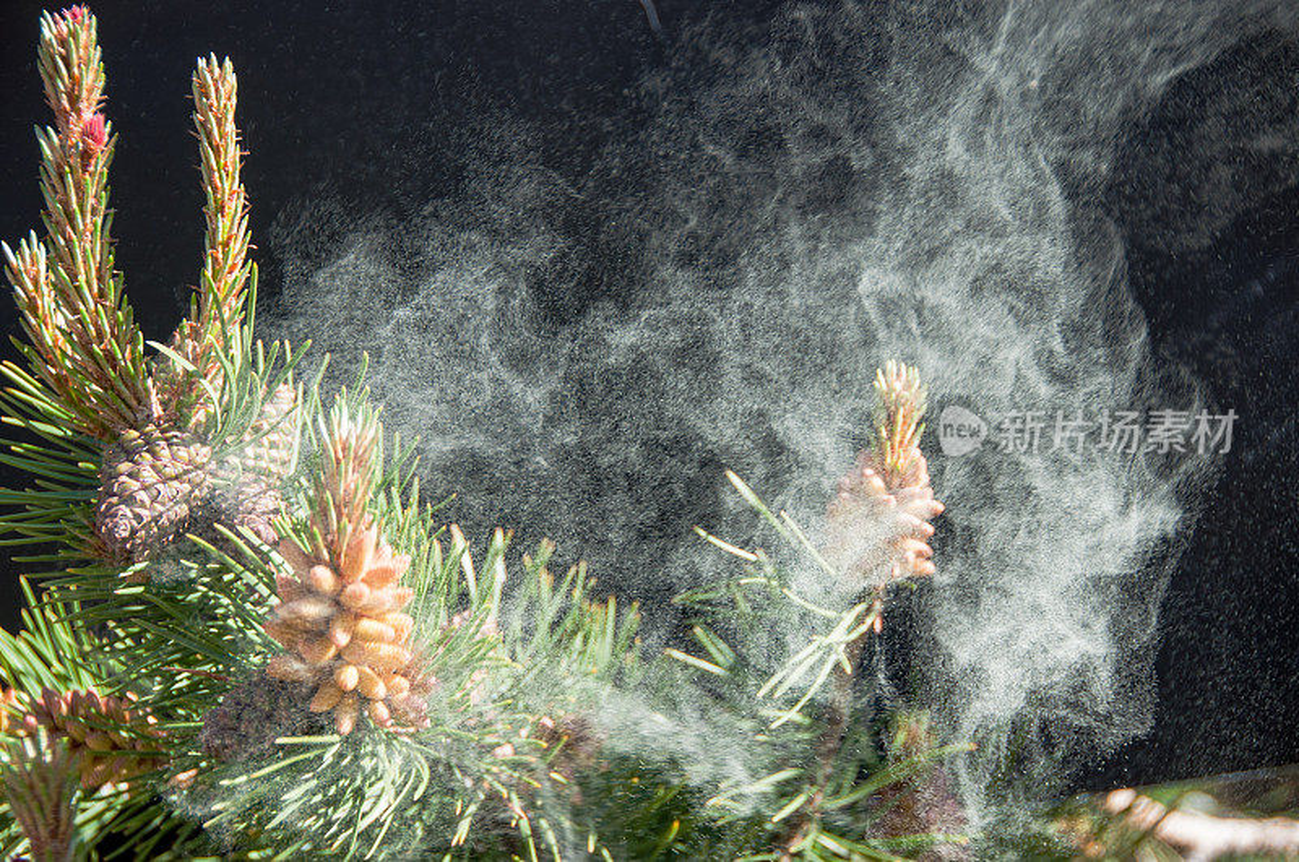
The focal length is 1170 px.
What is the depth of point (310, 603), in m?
0.252
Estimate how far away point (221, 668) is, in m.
0.289
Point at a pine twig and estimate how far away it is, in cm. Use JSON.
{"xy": [220, 241], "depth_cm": 29.9}
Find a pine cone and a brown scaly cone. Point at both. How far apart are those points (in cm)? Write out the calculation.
Pine cone: at (348, 630), depth ≈ 25.5 cm
Brown scaly cone: at (887, 494), depth ≈ 31.8 cm
Gap across the image ≈ 13.2 cm
Depth gap = 31.8 − 25.5 = 6.3 cm
Straight-line distance = √(gap across the image² + depth gap²) = √(13.2² + 6.3²) = 14.6 cm
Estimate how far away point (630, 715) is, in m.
0.311
